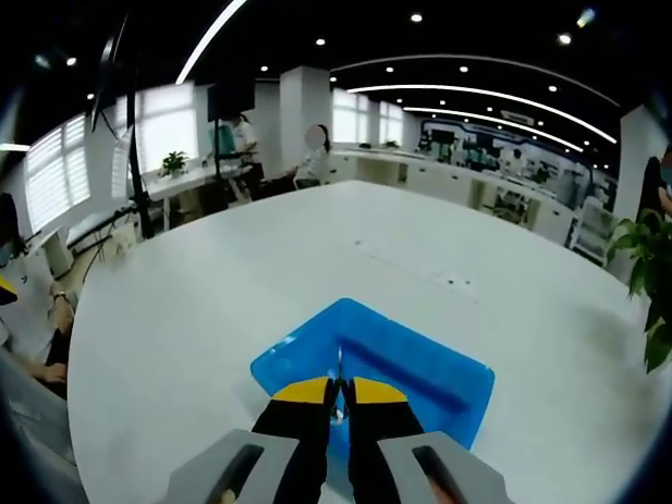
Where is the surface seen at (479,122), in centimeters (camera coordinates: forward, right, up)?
(437.7, 363.5, 340.8)

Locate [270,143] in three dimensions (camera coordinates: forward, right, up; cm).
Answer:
(428.4, -134.9, 227.8)

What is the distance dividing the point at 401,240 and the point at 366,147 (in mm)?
5812

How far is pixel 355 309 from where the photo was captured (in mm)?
218

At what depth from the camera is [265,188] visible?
219.0 centimetres

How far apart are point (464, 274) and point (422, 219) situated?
0.280 m

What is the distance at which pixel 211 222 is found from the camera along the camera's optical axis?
0.594 m

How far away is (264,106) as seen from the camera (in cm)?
386.3

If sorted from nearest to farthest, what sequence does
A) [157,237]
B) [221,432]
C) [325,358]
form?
[221,432]
[325,358]
[157,237]

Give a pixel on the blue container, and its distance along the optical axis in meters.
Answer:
[424, 363], 0.180 meters

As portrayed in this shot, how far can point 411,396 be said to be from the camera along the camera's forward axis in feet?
0.572

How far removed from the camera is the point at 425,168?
233.3 cm

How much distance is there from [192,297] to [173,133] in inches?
169.06

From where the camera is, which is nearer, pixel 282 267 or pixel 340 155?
pixel 282 267

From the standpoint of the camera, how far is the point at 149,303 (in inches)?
10.94

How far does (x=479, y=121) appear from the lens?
4.359 meters

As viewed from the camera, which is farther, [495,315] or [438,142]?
[438,142]

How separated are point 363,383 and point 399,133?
22.001 feet
